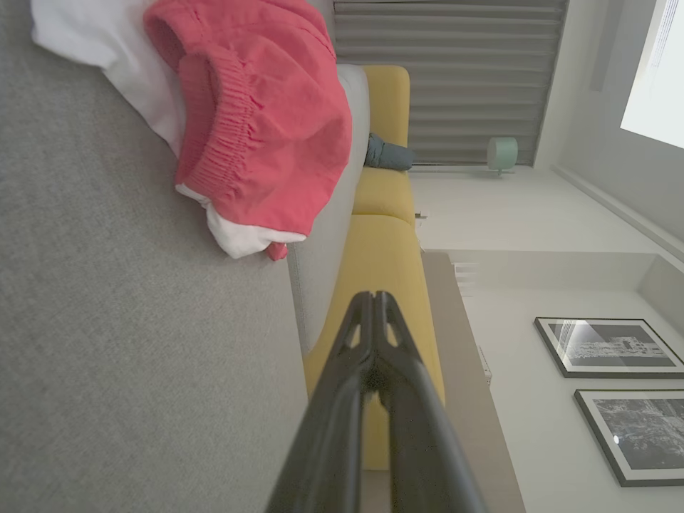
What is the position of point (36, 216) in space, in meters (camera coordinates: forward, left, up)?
(0.135, 0.113, 0.015)

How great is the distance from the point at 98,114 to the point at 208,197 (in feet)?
0.19

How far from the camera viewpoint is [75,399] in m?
0.15

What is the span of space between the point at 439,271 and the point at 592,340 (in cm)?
86.3

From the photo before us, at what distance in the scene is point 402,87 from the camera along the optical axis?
8.703 ft

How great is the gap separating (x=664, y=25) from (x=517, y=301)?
2246 mm

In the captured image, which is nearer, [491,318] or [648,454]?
[648,454]

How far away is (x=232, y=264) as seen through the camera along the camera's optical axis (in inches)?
11.32

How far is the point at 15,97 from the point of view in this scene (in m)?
0.13

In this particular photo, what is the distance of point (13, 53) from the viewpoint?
4.96 inches

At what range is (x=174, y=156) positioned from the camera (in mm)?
214

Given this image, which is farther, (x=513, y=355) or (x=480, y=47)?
(x=480, y=47)

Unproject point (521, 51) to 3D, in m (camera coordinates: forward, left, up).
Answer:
(3.200, -1.699, 1.953)

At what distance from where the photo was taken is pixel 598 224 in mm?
2337

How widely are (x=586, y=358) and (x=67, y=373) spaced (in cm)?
197.8

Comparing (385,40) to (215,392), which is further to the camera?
(385,40)

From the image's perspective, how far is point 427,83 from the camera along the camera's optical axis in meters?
3.43
